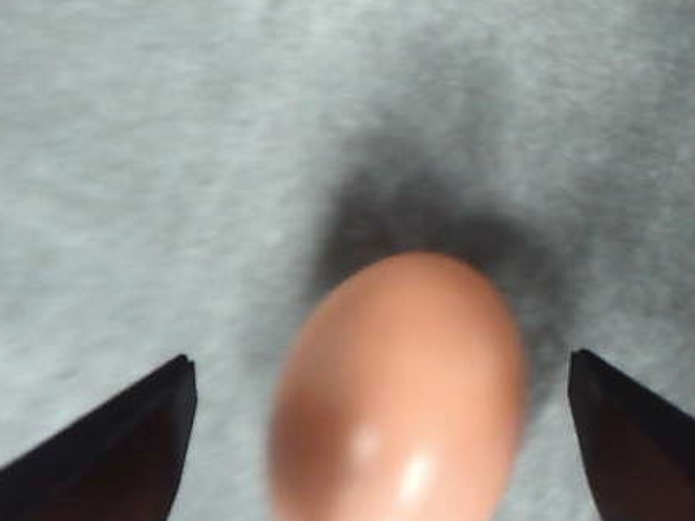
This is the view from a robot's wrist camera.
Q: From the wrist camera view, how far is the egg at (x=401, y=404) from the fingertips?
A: 11 mm.
